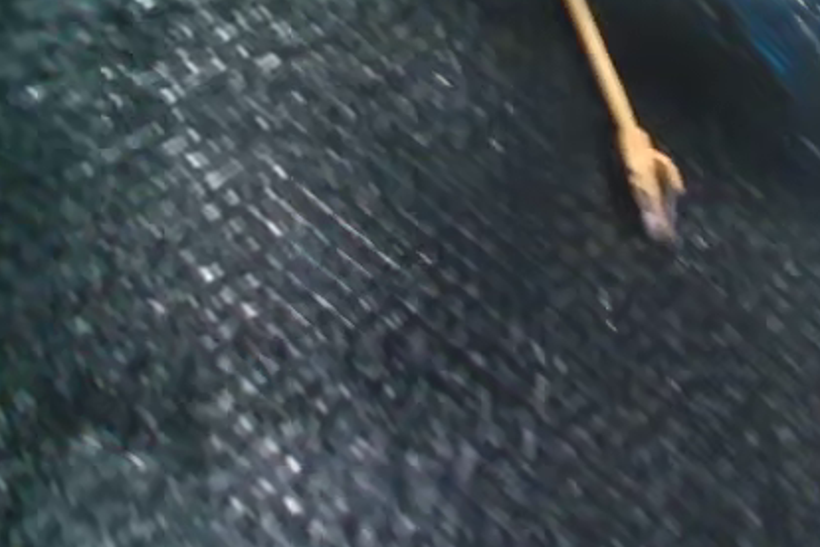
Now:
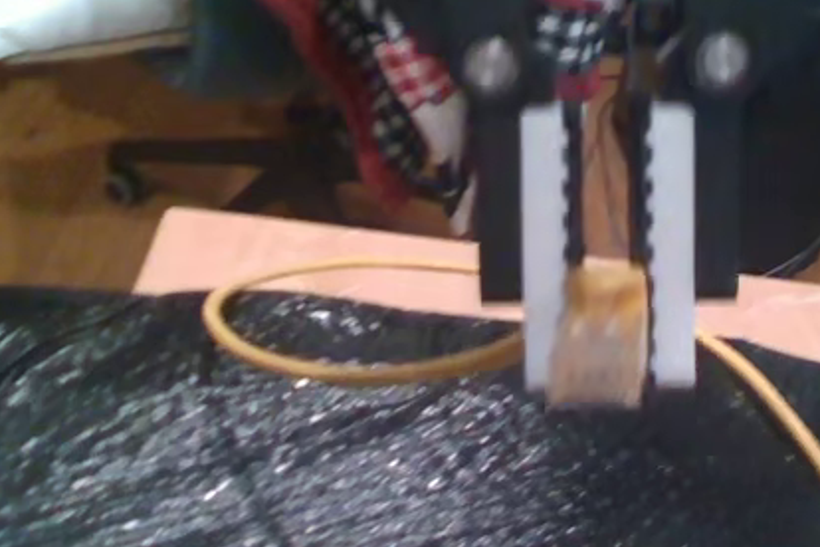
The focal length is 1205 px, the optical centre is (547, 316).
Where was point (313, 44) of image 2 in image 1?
out of view
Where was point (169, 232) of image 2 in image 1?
out of view
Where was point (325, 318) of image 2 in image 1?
out of view
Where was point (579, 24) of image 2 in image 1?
out of view
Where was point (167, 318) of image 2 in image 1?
out of view
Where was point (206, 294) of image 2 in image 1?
out of view
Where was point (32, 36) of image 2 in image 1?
out of view
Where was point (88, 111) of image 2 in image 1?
out of view
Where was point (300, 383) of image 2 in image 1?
out of view
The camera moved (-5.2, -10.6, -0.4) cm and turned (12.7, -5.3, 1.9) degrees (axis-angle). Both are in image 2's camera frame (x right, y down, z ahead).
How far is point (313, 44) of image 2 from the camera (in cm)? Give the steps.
In image 1: out of view, so can't triangulate
Depth by eye ≈ 118.1 cm
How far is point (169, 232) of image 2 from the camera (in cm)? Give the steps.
In image 1: out of view, so can't triangulate
Depth by eye ≈ 69.3 cm
